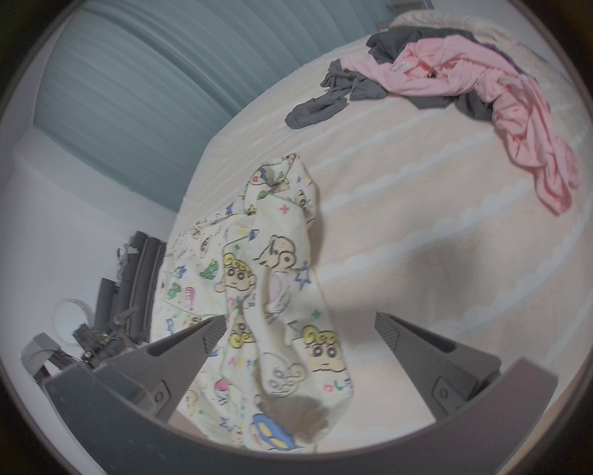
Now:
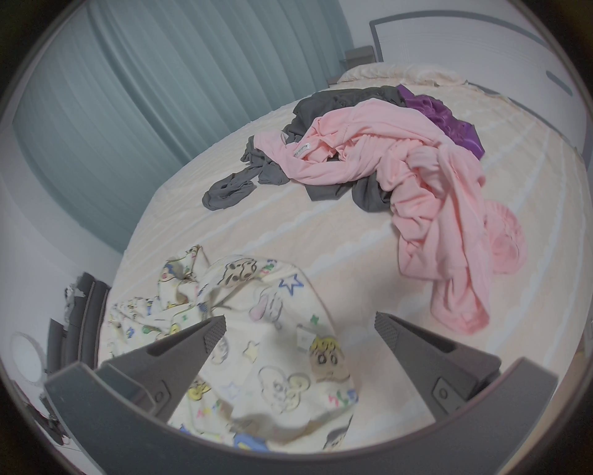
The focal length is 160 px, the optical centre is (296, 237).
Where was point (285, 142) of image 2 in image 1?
[378, 63]
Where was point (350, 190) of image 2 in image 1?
[453, 103]
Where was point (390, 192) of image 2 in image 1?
[491, 103]
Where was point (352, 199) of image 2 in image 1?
[457, 109]
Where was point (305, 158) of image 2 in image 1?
[406, 73]
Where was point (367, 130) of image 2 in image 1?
[464, 56]
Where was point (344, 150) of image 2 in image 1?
[441, 71]
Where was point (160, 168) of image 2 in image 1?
[209, 122]
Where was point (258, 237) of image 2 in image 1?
[372, 135]
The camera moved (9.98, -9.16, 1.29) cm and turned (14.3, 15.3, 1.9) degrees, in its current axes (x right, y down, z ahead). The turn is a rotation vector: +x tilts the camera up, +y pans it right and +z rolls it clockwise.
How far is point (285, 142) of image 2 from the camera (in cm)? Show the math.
In image 1: (378, 63)
Lens distortion: too large to triangulate
Estimated depth ≈ 28.0 cm
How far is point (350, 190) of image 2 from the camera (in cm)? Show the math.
In image 1: (453, 103)
Lens distortion: too large to triangulate
Estimated depth ≈ 20.9 cm
